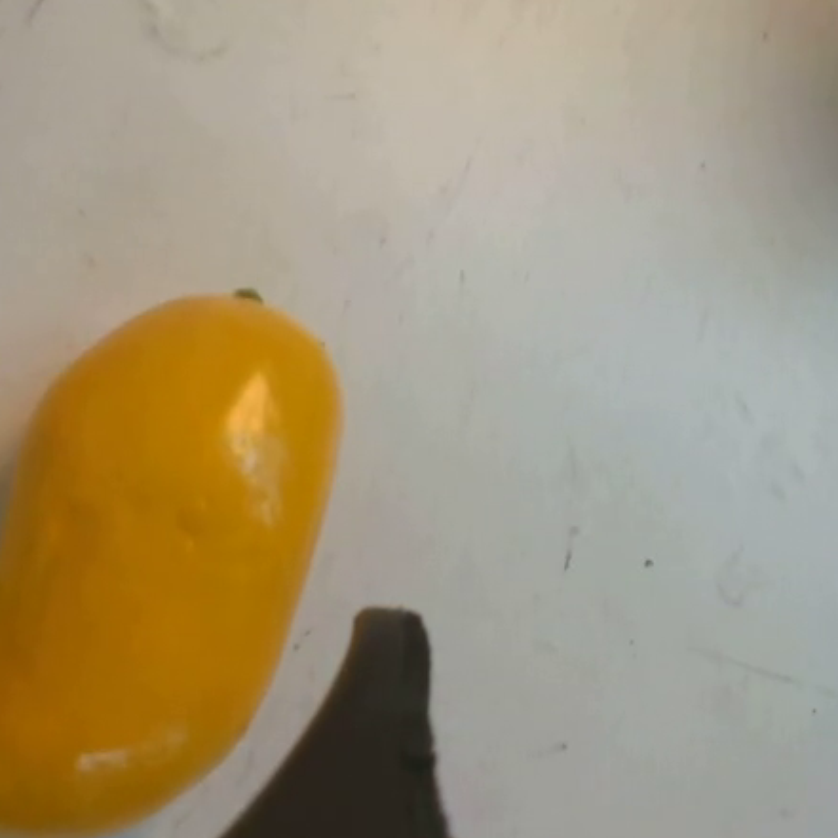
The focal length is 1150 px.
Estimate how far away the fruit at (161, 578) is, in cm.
22.8
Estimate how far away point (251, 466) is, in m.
0.221
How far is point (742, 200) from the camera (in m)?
0.347
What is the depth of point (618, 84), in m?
0.341
